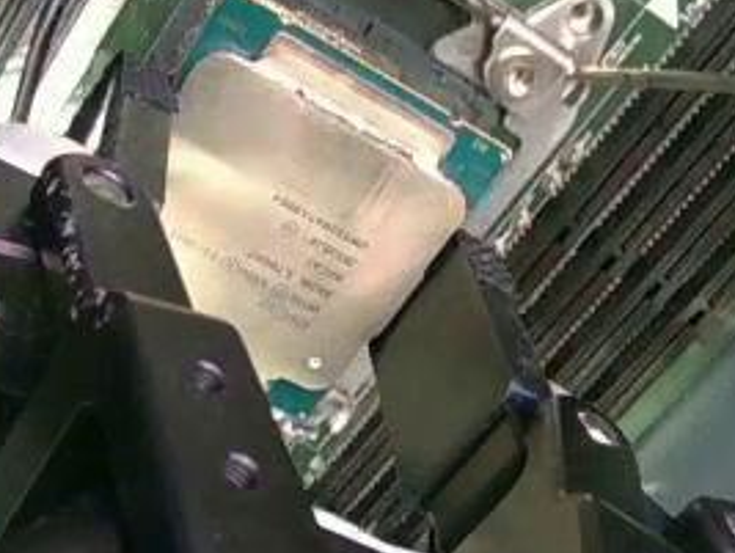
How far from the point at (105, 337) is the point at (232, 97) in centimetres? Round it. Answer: 6 centimetres
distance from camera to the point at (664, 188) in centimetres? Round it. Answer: 19 centimetres
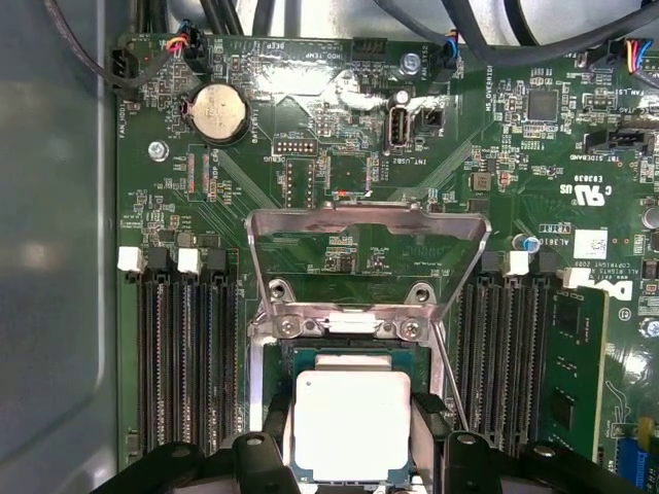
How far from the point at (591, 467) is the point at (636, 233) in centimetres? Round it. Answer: 11 centimetres
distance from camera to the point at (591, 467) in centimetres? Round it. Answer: 10 centimetres
